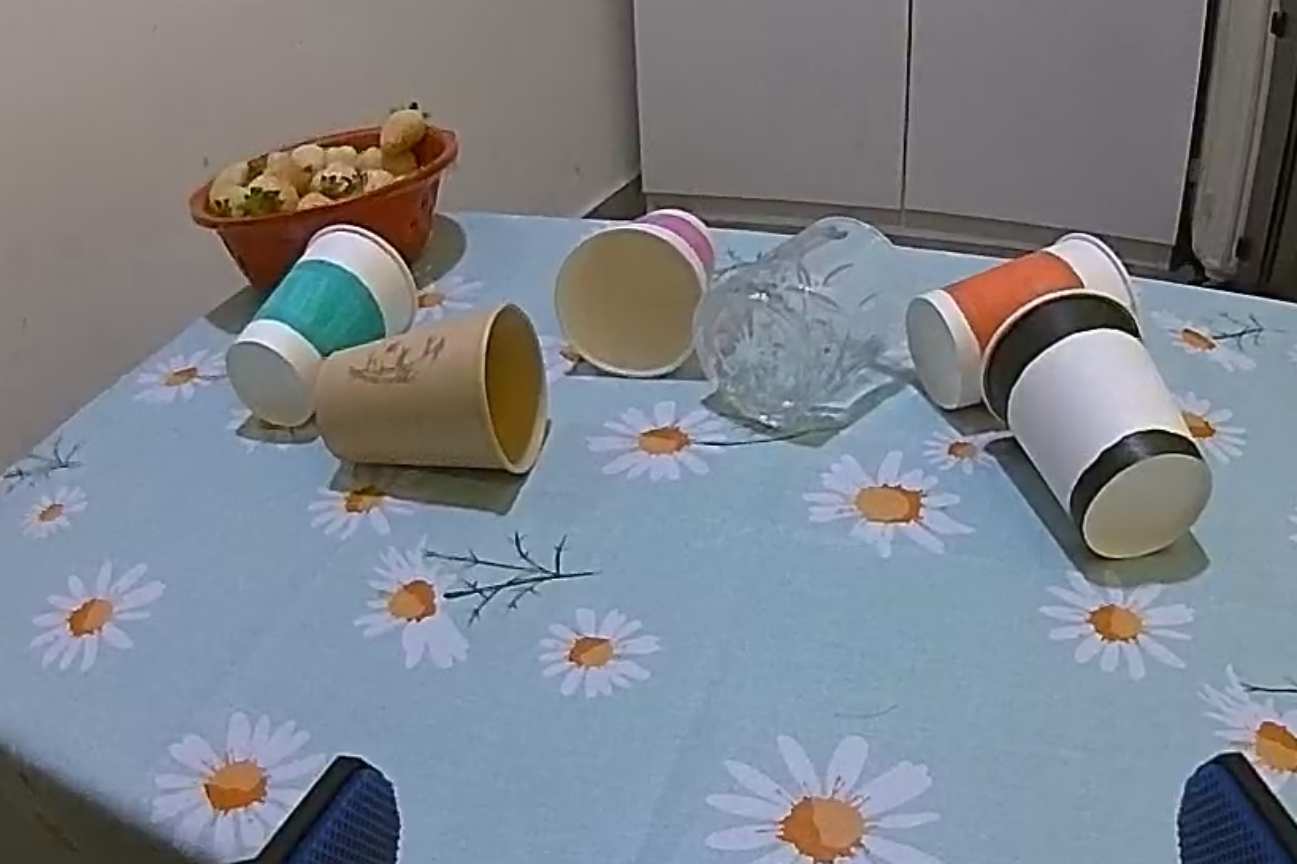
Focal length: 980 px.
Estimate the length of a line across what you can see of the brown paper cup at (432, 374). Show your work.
Real size ~ 5.8 cm
Edges: (432, 325), (432, 465)
Apparent size = 465 - 325 = 140 px
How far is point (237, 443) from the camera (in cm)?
43.5
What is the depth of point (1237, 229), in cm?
137.5
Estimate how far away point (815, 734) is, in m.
0.294
